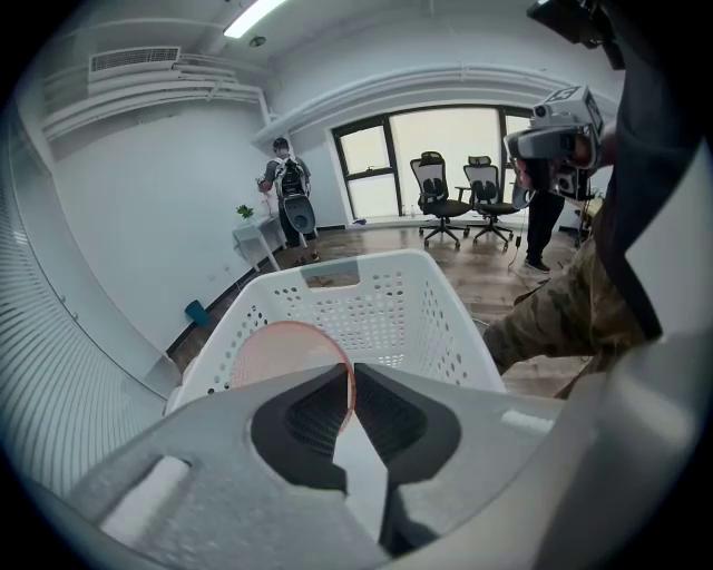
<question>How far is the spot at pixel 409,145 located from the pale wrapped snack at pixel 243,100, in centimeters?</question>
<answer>I don't see a pale wrapped snack.</answer>
